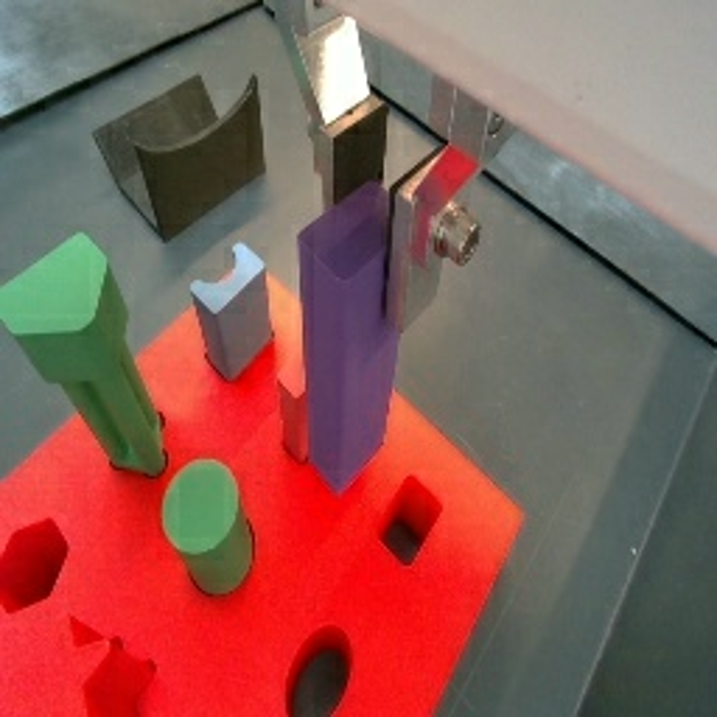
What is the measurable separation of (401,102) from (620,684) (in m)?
0.46

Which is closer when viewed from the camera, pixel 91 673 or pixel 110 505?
pixel 91 673

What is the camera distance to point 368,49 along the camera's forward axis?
0.54 metres

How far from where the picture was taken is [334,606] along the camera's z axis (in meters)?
0.22

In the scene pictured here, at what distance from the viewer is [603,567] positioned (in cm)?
28.5

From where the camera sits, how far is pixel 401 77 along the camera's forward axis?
1.678 feet

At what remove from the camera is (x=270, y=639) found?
0.694 ft

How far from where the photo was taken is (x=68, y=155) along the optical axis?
17.57 inches

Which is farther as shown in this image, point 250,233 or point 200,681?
point 250,233

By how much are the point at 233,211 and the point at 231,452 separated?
226 millimetres

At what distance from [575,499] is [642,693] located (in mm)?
98

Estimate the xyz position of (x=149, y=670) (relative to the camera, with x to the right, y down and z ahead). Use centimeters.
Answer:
(-9.2, 10.6, 19.9)

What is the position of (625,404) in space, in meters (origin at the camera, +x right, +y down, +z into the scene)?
(0.217, 0.025, 0.343)

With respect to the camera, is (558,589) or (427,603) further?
(558,589)

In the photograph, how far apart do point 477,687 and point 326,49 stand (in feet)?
0.84

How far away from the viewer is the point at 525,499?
303mm

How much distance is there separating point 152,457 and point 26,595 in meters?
0.09

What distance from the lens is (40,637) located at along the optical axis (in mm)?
207

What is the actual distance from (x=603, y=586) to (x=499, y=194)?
11.60 inches

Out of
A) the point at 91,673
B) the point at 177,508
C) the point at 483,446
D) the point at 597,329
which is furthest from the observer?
the point at 597,329

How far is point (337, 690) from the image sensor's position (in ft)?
0.81

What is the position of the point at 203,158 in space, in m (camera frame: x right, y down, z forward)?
(-0.130, -0.135, 0.385)

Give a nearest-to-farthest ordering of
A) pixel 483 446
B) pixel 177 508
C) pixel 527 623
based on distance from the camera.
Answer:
1. pixel 177 508
2. pixel 527 623
3. pixel 483 446
